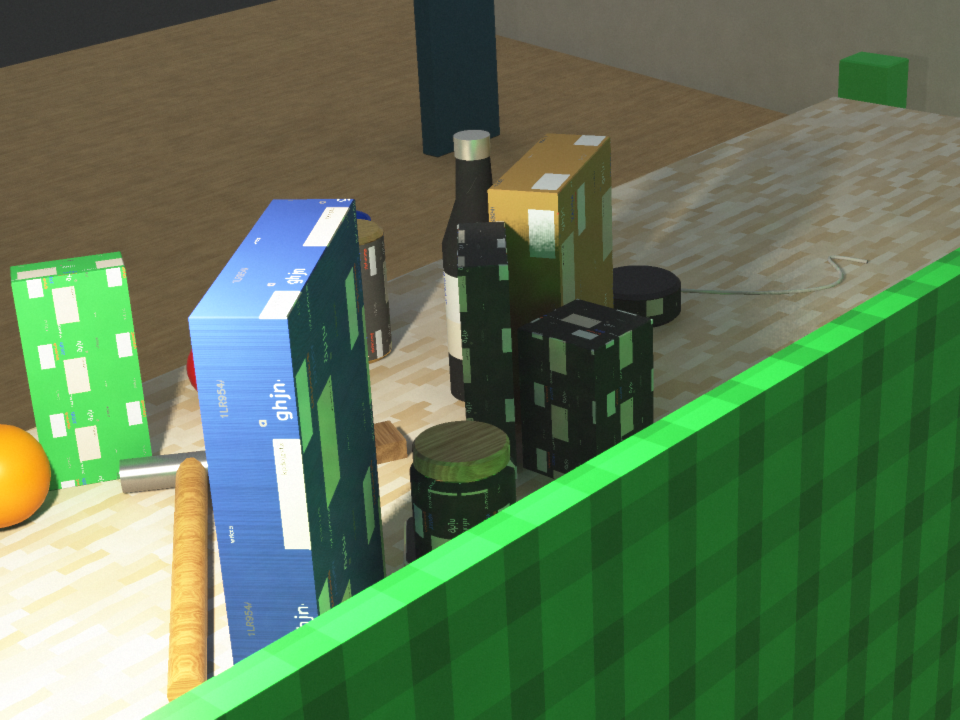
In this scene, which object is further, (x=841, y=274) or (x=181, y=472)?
(x=841, y=274)

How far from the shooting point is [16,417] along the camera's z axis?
3.337 meters

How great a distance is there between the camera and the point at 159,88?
5.704 metres

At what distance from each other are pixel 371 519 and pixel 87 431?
0.325 meters

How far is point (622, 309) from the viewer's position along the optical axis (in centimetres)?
155.9

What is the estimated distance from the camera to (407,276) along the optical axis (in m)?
1.724

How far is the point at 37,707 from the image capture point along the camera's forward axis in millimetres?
1059

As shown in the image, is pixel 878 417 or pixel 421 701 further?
pixel 878 417

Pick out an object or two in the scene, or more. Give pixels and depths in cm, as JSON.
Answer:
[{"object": "box", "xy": [486, 326], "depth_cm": 125.3}]

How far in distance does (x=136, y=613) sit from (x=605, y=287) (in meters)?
0.525

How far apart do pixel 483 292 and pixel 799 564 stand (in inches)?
17.83

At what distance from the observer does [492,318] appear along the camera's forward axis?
49.24 inches

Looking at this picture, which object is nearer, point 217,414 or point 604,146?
point 217,414

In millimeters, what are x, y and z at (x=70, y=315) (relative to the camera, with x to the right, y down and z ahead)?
(-314, -34, 1276)

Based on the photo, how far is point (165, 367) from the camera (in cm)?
352.9

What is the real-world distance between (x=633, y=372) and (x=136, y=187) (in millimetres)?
3620

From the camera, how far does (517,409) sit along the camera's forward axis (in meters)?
1.390

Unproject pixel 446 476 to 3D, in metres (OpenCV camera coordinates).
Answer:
(-0.022, 0.075, 1.073)
